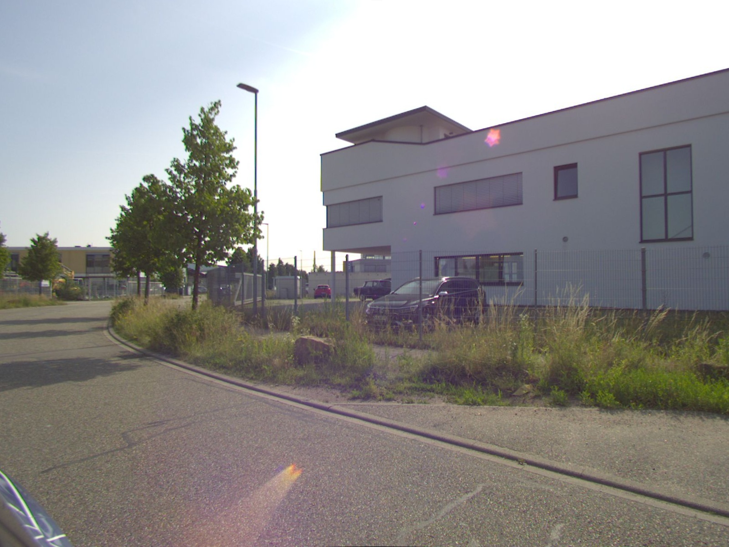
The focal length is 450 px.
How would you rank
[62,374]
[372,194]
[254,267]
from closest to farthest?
[62,374] → [254,267] → [372,194]

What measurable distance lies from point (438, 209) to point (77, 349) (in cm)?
1865

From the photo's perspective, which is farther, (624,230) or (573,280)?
(573,280)

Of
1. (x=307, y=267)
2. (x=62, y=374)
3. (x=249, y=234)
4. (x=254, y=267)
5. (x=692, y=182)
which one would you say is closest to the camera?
(x=62, y=374)

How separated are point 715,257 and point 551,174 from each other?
735 centimetres

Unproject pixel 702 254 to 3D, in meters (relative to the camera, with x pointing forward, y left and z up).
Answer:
(17.09, -13.03, 0.71)

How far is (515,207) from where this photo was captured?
2235 cm

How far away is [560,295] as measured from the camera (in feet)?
67.6

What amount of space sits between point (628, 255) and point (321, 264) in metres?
13.7

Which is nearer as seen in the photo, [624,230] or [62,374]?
[62,374]

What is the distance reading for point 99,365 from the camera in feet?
29.7

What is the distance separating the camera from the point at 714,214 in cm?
1686

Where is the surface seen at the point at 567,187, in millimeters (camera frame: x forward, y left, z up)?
(23171, -10492, 4317)

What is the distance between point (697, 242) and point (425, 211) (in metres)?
12.9

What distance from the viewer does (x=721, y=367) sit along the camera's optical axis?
605 cm

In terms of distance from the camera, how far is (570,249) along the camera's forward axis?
2037 cm

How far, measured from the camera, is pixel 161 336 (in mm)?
10466

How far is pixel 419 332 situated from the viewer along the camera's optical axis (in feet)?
37.9

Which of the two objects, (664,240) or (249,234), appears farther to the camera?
(664,240)

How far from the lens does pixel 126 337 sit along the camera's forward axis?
12.8m

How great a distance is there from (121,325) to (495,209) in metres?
17.4

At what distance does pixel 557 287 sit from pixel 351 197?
14381 mm

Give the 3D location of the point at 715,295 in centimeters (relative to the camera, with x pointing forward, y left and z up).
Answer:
(1679, -1329, -80)
